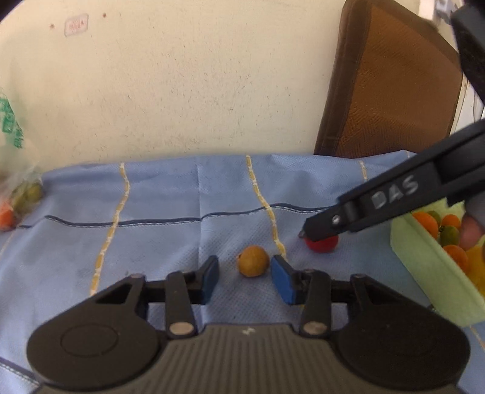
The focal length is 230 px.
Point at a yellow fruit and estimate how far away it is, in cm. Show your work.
Pixel: (253, 260)
Opposite edges: (250, 245), (255, 276)
Span in the image = √((255 − 250)² + (276 − 245)²) = 31 px
Actual span ≈ 2.2 cm
Distance from the camera = focal length × actual span / span in the image = 230 × 2.2 / 31 = 16.3 cm
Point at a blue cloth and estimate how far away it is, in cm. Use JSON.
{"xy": [185, 211], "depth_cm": 22.4}
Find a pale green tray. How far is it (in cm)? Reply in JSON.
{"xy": [432, 259], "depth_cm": 13.5}
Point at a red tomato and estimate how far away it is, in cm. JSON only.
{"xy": [326, 245], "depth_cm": 18.3}
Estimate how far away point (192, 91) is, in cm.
23.4
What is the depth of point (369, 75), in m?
0.237
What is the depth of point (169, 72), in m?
0.213
